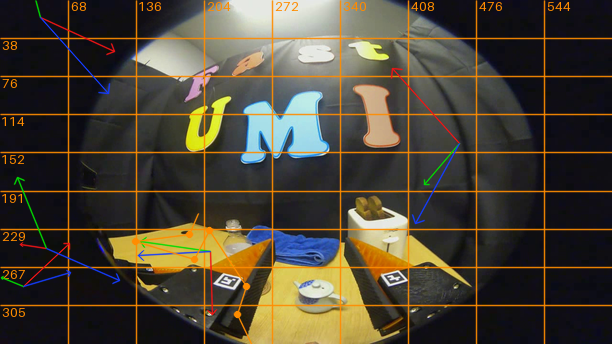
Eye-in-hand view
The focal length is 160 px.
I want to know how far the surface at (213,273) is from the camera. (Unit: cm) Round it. Approximately 6 cm
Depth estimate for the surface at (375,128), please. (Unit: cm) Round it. Approximately 51 cm
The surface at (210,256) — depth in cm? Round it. Approximately 38 cm
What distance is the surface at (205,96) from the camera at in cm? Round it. Approximately 64 cm
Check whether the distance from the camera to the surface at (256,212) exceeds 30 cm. Yes
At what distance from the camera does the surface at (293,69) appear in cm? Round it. Approximately 59 cm
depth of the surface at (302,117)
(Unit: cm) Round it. Approximately 55 cm
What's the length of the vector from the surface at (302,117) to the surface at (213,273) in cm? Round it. Approximately 59 cm
